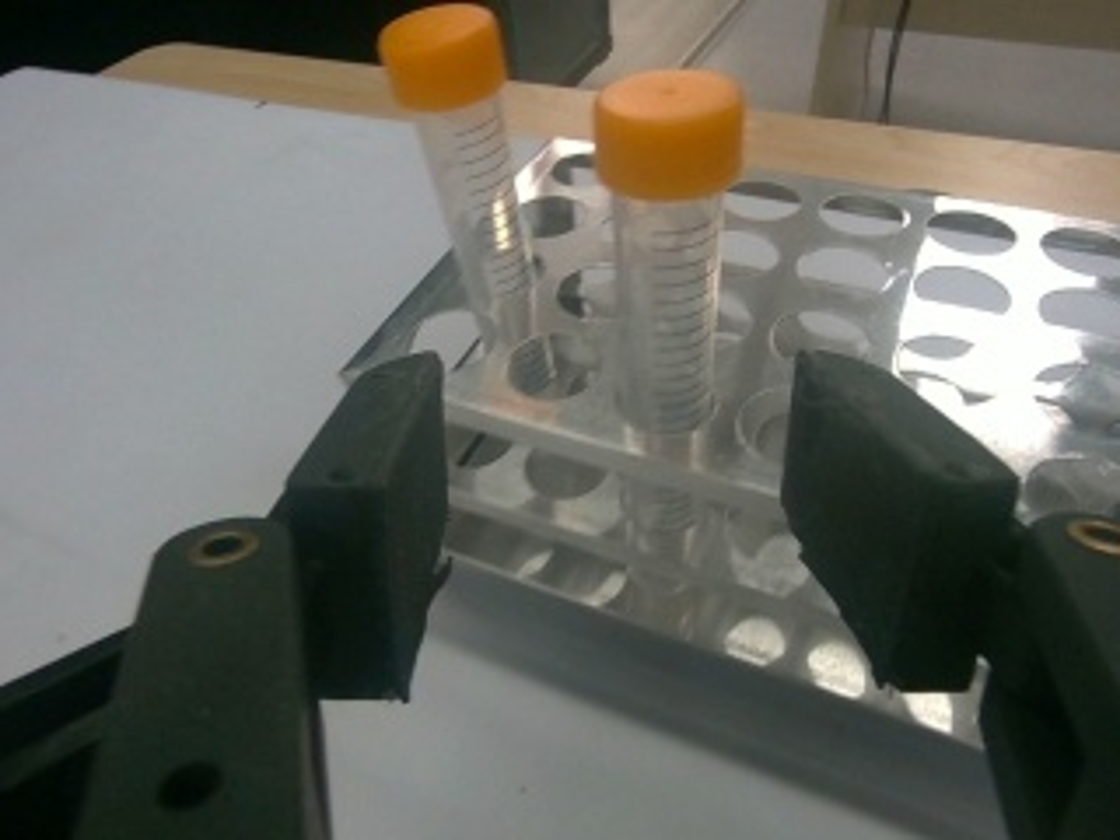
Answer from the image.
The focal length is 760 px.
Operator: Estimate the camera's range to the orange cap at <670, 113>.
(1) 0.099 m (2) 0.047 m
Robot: (1)
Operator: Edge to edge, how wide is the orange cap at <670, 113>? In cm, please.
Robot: 1.9 cm
